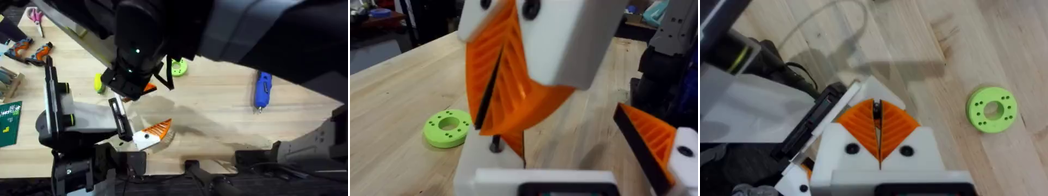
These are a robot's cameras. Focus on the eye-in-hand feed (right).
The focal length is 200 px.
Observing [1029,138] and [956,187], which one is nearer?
[956,187]

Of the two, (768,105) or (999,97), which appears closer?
(768,105)

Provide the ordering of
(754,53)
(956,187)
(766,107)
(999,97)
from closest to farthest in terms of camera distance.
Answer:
(956,187)
(754,53)
(766,107)
(999,97)

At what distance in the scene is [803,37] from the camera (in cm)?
38.4

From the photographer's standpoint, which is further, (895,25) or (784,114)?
(895,25)

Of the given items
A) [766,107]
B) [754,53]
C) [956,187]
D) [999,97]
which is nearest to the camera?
[956,187]

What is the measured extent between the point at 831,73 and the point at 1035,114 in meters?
0.409

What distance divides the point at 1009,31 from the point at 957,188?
1.259 ft

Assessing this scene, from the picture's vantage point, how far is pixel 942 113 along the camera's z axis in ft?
1.296

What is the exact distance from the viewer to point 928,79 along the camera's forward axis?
1.270ft

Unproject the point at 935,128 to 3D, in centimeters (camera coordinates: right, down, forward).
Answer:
(11.9, 6.6, 39.9)

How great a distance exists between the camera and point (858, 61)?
38.7 centimetres

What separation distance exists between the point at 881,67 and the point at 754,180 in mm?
1382

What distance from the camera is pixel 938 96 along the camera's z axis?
0.391 metres

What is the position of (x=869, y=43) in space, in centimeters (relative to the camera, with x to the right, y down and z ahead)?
(-1.3, -9.9, 38.1)

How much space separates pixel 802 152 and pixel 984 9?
391 millimetres

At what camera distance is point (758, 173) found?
4.280 feet

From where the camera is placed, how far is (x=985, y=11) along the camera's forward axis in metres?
0.368

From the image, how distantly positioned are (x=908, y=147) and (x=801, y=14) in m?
0.353

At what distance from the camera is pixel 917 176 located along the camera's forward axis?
10.1 centimetres

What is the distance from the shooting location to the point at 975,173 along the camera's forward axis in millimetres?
408

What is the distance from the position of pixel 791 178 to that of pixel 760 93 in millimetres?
124

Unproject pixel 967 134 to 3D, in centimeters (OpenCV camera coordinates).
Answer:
(18.4, 7.8, 39.9)
